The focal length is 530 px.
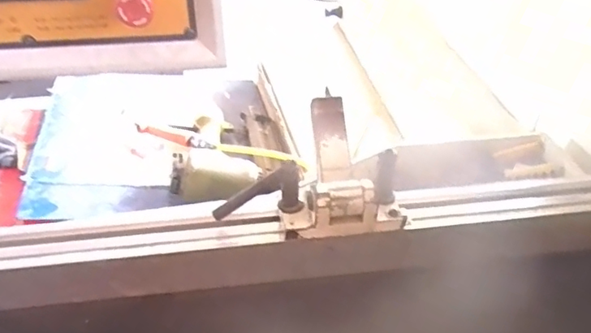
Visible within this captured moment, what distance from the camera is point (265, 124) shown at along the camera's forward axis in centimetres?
109.8

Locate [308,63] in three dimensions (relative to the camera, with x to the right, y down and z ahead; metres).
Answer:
(0.037, -0.285, 1.484)

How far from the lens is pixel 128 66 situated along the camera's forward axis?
584 mm

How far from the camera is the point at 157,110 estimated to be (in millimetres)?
1128

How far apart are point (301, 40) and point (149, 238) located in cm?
106.9

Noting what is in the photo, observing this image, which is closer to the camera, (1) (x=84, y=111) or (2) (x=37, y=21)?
(2) (x=37, y=21)

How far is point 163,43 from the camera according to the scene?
572mm

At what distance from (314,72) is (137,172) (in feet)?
2.179

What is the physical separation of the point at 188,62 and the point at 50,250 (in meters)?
0.274

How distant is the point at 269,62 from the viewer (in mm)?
1404

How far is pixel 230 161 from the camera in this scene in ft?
3.023

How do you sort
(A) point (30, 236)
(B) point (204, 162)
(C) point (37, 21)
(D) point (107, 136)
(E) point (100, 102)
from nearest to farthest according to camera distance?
(C) point (37, 21)
(A) point (30, 236)
(B) point (204, 162)
(D) point (107, 136)
(E) point (100, 102)

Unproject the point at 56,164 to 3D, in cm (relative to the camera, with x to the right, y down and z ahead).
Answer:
(-40.5, -0.3, 90.5)

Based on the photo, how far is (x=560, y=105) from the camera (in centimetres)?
98.1

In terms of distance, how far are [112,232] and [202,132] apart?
1.276ft

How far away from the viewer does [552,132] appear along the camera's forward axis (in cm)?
97.7

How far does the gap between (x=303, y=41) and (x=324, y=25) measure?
137mm

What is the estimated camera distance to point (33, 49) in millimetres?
563

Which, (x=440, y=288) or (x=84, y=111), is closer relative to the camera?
(x=440, y=288)

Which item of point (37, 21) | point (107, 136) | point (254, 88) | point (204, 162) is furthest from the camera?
point (254, 88)

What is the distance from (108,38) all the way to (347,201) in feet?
1.047

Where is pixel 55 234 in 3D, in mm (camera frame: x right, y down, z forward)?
(-287, 81, 640)

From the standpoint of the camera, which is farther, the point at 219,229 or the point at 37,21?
the point at 219,229
